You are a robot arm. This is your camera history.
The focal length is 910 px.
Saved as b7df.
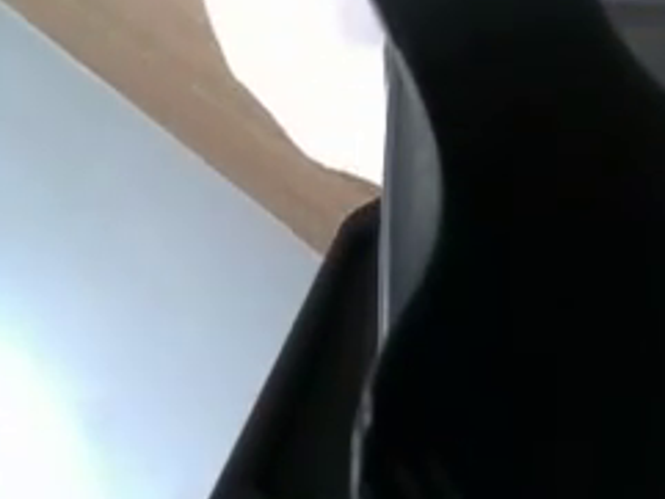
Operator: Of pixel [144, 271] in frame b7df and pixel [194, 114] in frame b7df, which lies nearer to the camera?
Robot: Pixel [194, 114] in frame b7df is the nearer one.
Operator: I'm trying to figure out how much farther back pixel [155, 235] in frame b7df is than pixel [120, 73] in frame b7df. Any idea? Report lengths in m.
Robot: 1.02m more distance.
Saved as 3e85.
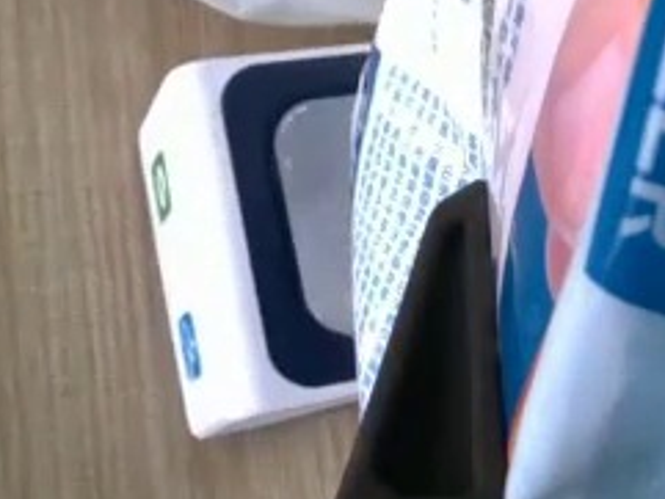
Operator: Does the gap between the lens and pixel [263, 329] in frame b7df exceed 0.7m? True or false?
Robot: True.
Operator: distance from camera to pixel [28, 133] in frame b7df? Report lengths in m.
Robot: Somewhere near 1.65m.
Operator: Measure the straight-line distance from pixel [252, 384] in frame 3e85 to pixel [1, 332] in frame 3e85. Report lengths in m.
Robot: Best guess: 0.07m.
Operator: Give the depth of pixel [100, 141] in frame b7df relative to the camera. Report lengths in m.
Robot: Estimated at 1.56m.
